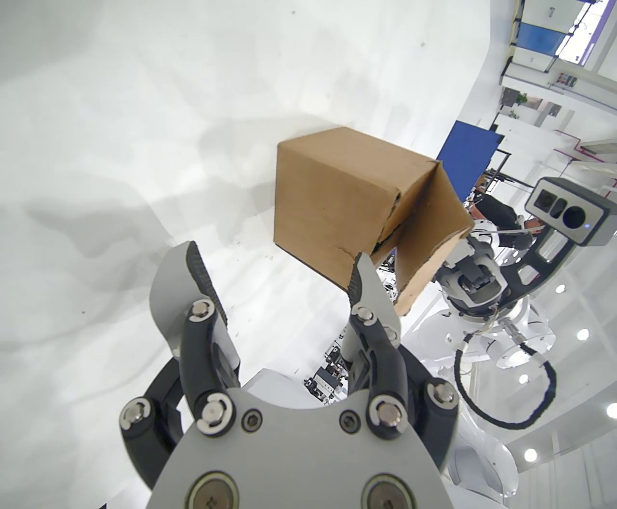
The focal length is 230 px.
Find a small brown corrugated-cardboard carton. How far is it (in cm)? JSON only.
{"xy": [350, 191], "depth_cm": 12.8}
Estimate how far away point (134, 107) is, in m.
0.076
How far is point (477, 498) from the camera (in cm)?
35.9
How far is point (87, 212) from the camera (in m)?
0.082
